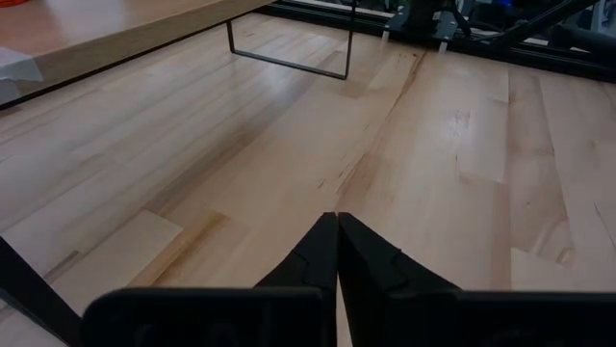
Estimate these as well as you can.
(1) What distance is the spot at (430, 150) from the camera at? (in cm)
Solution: approximately 34.1 centimetres
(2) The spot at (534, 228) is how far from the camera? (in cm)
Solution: approximately 26.6 centimetres
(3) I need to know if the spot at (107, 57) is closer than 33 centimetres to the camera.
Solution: yes
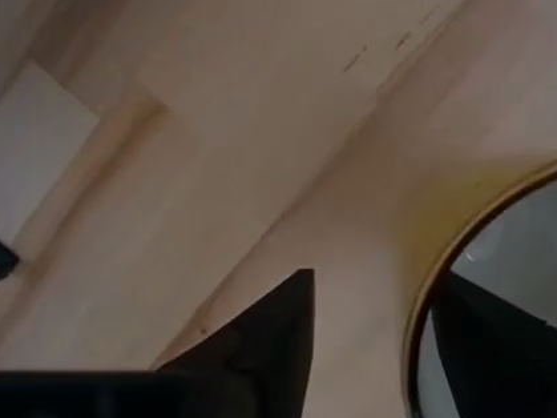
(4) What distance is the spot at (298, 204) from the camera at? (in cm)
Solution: approximately 20.2 centimetres
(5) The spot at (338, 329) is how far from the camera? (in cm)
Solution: approximately 20.9 centimetres
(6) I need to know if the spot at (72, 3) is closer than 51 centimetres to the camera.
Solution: yes
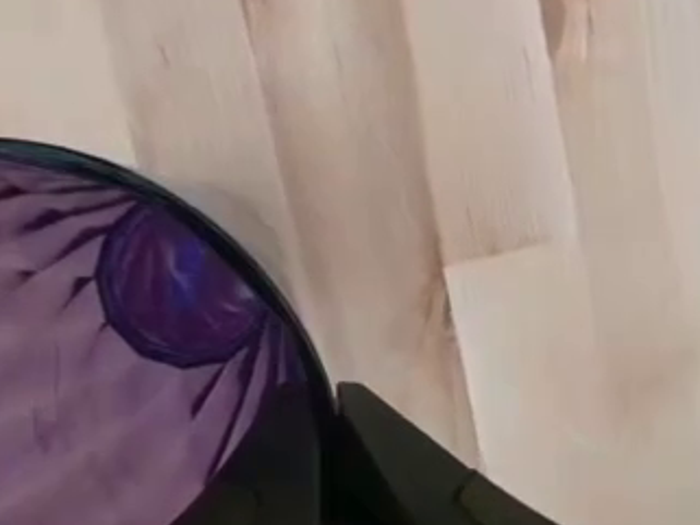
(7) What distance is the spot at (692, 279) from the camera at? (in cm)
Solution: approximately 24.8 centimetres
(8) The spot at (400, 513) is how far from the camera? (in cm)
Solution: approximately 6.7 centimetres
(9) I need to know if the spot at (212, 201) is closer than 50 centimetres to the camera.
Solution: yes
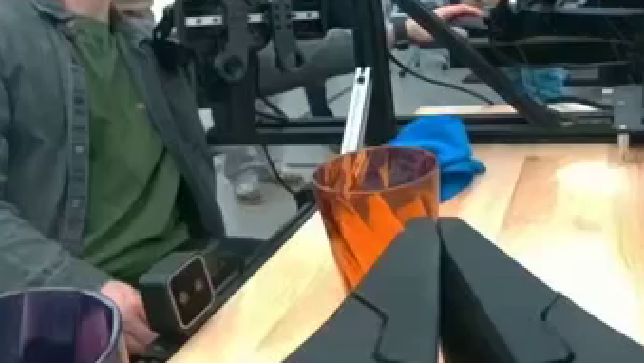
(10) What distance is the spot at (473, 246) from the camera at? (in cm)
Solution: approximately 8.8 centimetres
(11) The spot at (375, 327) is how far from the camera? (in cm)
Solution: approximately 6.7 centimetres
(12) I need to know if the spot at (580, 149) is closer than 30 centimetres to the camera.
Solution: no
